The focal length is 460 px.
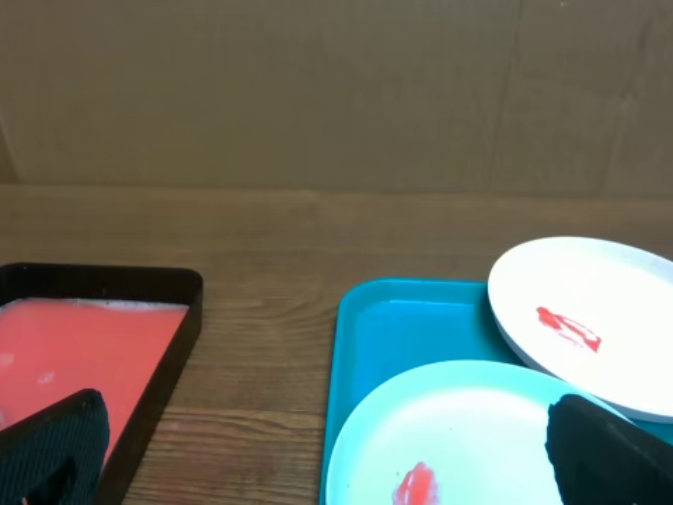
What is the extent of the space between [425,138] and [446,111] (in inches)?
1.62

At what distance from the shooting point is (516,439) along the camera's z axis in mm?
277

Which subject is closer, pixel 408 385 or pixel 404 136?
pixel 408 385

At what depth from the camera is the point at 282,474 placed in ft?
0.855

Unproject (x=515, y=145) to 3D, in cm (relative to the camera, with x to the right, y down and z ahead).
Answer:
(23.0, -13.8, 58.9)

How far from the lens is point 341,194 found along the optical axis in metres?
0.610

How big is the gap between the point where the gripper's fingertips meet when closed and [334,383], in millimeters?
212

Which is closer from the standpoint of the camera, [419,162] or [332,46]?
[332,46]

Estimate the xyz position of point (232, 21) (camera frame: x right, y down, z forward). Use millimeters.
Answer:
(-124, -273, 535)

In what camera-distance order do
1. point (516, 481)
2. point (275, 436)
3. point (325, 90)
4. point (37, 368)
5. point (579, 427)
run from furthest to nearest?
1. point (325, 90)
2. point (37, 368)
3. point (275, 436)
4. point (516, 481)
5. point (579, 427)

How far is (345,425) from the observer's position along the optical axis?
0.848 feet

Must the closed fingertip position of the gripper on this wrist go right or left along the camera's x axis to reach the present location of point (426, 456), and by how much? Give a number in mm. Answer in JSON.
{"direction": "right", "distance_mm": 55}

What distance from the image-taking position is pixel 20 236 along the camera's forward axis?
503 mm

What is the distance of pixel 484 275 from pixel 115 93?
0.504m

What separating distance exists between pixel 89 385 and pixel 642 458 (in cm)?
32.7

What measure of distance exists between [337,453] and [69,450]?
0.614 ft

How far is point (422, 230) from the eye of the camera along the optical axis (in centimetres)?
51.9

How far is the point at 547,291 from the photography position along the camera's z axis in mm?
384

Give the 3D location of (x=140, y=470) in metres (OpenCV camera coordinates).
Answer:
(-0.114, 0.127, 0.261)

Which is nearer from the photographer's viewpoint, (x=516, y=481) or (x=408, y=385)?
(x=516, y=481)

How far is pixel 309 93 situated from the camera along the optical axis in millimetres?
570

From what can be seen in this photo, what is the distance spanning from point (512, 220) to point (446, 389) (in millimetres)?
312

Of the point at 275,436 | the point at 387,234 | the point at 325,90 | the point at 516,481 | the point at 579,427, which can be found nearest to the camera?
the point at 579,427

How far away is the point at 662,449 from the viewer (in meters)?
0.070

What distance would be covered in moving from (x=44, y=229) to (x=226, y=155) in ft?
0.776

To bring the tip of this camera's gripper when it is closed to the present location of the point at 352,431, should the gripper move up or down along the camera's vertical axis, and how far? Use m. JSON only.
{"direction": "down", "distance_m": 0.069}

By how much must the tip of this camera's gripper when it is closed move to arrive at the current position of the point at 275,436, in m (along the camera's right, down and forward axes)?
(-0.036, 0.081, 0.187)
